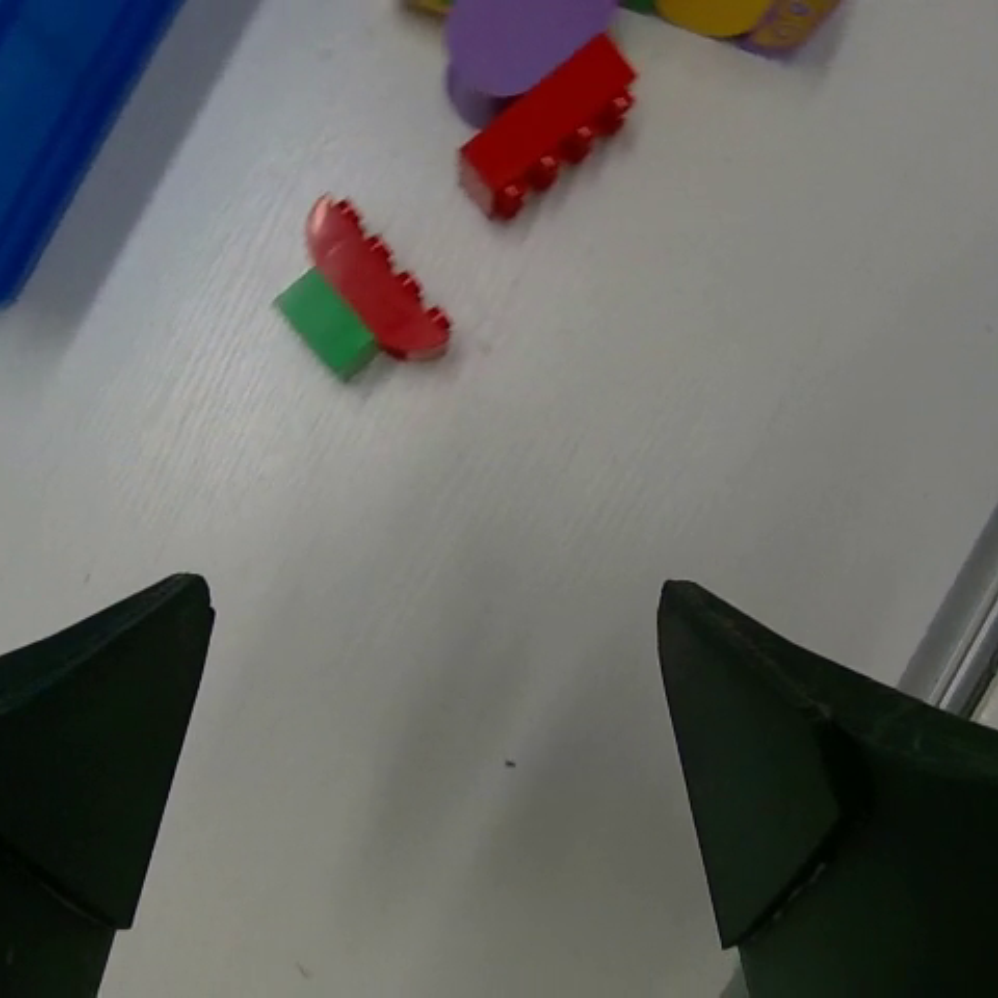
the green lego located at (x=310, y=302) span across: 0.7 inches
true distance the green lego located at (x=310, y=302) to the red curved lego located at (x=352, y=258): 0.8 inches
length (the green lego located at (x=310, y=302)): 1.4 inches
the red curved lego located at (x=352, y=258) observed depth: 10.7 inches
